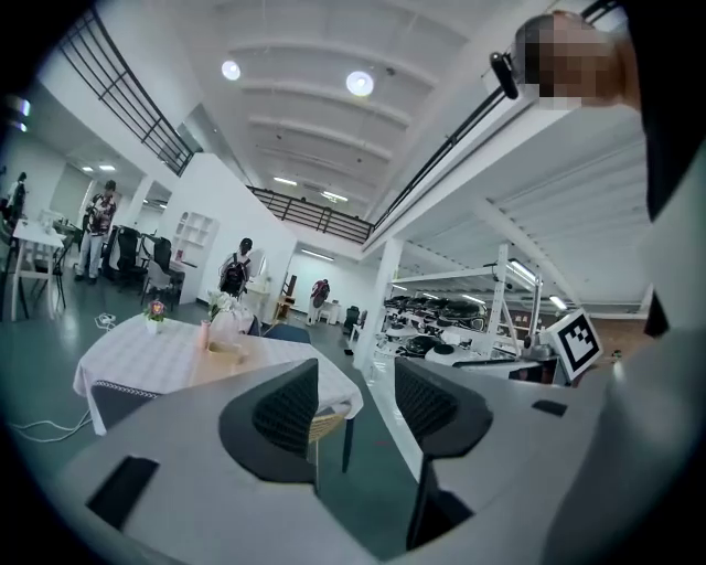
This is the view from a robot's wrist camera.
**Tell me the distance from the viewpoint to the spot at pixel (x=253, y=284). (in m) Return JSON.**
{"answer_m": 3.18}

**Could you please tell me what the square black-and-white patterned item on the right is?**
It is a printed square marker that looks like a fiducial tag.

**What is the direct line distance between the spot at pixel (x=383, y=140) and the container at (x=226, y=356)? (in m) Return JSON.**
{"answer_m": 6.01}

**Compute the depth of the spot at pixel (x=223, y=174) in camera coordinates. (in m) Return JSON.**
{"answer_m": 2.99}

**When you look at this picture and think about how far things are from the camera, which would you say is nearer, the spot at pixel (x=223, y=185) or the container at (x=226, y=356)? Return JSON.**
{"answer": "container at (x=226, y=356)"}

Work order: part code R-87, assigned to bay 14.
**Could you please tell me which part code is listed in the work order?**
R-87

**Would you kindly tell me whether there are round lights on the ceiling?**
Yes, there are.

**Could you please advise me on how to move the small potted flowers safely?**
Hold the pot firmly around its base and keep it upright so the flowers aren't crushed.

